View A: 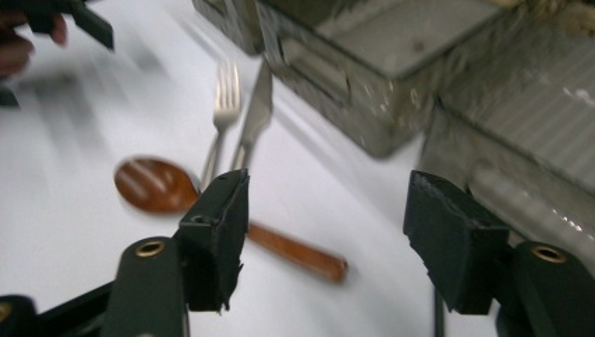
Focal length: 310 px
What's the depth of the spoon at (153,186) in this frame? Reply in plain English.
Approximately 21.5 cm.
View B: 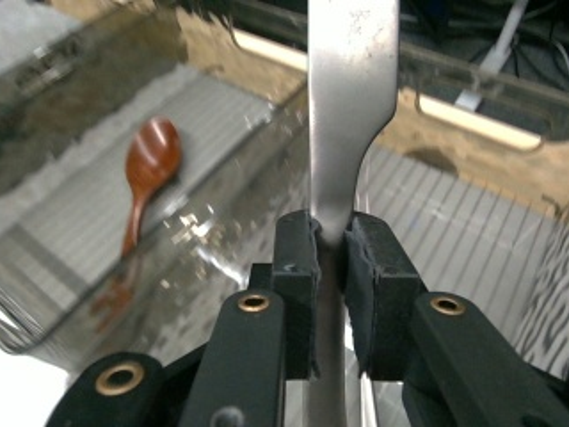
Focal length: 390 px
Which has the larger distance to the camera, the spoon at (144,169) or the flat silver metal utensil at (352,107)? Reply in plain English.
It would be the spoon.
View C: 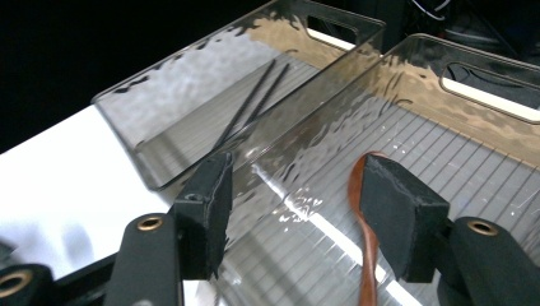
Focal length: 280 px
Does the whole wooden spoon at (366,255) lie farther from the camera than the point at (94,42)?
No
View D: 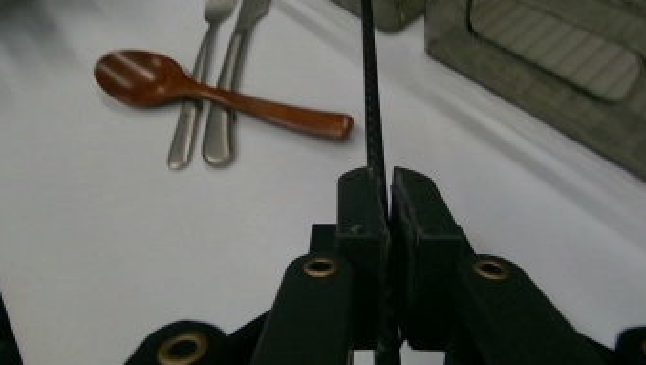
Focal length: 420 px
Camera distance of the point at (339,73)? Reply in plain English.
25.7 cm or so.
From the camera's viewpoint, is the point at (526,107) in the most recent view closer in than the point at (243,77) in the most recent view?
Yes
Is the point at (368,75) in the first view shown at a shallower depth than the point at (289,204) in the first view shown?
Yes
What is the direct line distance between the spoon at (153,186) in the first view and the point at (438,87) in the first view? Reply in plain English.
Around 20.4 cm.
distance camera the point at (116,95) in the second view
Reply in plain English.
Somewhere near 32.9 cm.
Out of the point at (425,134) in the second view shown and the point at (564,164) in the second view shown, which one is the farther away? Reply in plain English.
The point at (425,134) in the second view shown is further.
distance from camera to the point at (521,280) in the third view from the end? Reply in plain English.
Approximately 23.1 cm.
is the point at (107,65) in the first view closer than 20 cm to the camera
No
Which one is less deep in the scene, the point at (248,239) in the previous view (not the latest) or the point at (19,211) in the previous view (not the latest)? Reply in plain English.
The point at (248,239) in the previous view (not the latest), I think.
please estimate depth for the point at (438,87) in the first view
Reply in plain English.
Roughly 19.7 cm from the viewpoint.
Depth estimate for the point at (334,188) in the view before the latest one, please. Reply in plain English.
About 24.8 cm from the camera.
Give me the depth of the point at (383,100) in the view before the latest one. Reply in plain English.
About 28.2 cm.
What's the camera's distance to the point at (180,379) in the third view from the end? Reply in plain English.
Around 6.3 cm.
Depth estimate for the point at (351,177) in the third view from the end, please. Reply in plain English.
Around 9.0 cm.
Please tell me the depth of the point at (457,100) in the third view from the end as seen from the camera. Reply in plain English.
That's 25.6 cm.
